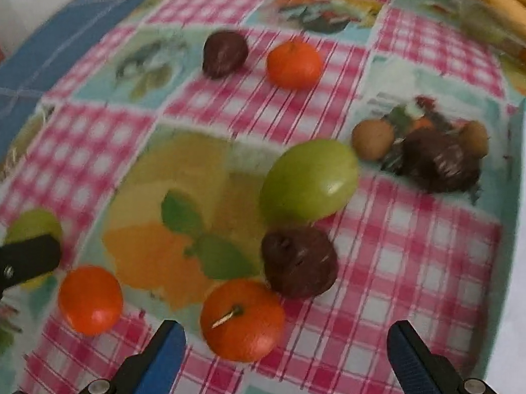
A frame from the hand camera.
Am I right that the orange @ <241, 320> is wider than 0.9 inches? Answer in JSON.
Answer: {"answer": true}
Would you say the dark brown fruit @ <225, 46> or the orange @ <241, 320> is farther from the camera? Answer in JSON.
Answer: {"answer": "dark brown fruit"}
